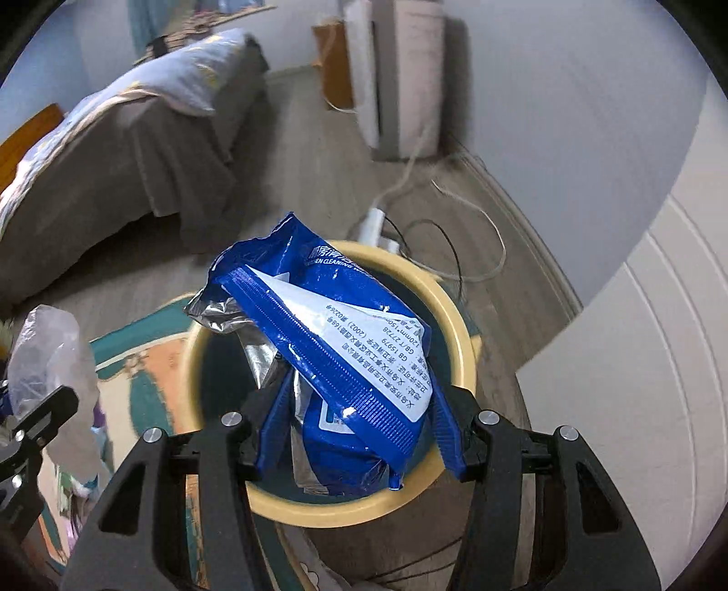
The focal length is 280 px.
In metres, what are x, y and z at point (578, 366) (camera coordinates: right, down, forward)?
(0.274, 0.087, 0.266)

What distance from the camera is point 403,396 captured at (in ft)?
0.301

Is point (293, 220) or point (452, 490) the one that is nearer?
point (293, 220)

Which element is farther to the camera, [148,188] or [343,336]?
[148,188]

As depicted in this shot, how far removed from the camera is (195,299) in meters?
0.144

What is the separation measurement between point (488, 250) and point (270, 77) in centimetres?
298.2

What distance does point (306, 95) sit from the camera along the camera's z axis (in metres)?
1.472

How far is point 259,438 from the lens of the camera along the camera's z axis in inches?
2.80

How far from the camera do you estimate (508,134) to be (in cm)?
52.3

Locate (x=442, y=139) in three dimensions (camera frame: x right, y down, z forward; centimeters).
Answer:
(28.5, -55.2, 83.9)

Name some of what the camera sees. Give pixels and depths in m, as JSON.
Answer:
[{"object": "yellow-rimmed bin", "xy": [460, 328], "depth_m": 0.219}, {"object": "blue wipes wrapper", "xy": [337, 359], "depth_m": 0.099}]

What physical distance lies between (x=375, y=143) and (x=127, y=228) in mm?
1016

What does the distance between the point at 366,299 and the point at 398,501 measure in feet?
0.455

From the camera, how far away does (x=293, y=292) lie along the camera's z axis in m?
0.121

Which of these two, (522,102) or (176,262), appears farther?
(176,262)

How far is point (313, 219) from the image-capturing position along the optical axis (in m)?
0.706

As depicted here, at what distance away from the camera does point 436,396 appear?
92 millimetres

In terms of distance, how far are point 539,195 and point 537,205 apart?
0.082 feet
